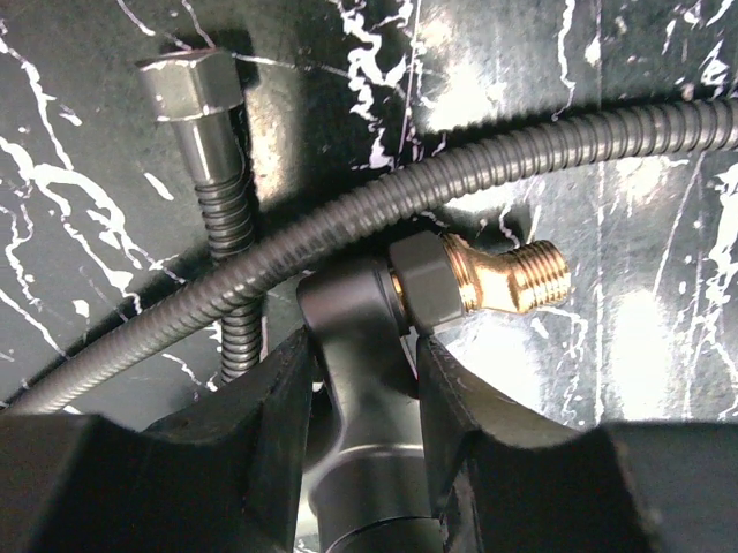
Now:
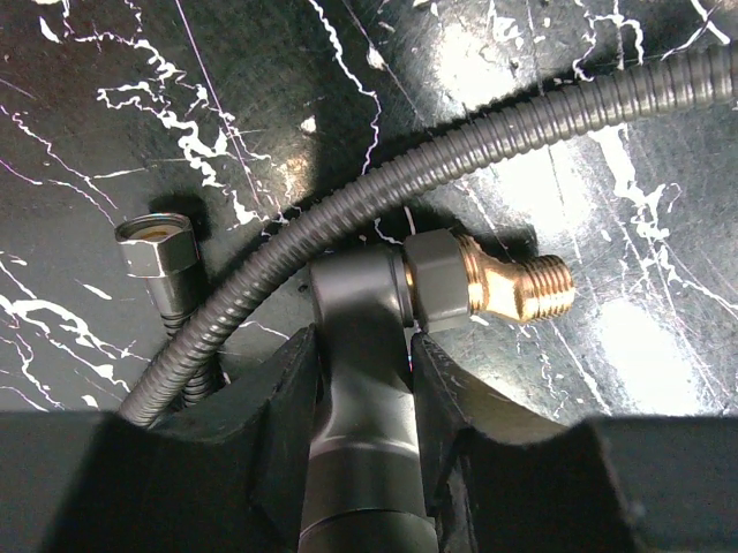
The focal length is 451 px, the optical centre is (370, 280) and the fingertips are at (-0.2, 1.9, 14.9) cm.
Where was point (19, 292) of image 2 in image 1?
[52, 155]
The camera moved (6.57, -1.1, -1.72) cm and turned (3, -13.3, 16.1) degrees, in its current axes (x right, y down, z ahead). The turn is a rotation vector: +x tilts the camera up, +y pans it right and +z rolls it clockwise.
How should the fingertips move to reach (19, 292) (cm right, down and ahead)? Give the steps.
In image 1: (52, 155)
Lens distortion: small
Corrected for the turn = (52, 155) rotated by (-3, 13.3, -16.1) degrees = (174, 261)
Disparity in x = 174 - 19 = 155 px
Pixels from centre = 174 - 370 = -196 px
Depth = (focal length * move right - pixels from centre * move ahead) / disparity = (451 * 6.57 - (-196) * (-1.72)) / 155 = (2963.07 - 337.12) / 155 = 2625.95 / 155 = 16.9 cm
Right of the camera ~ -13.4 cm
Down from the camera ~ 0.4 cm
From the fingertips = (right, down, depth) - fingertips = (-13.4, 0.4, 16.9) - (-0.2, 1.9, 14.9) = (-13.2, -1.5, 2.0) cm
Between the fingers? no
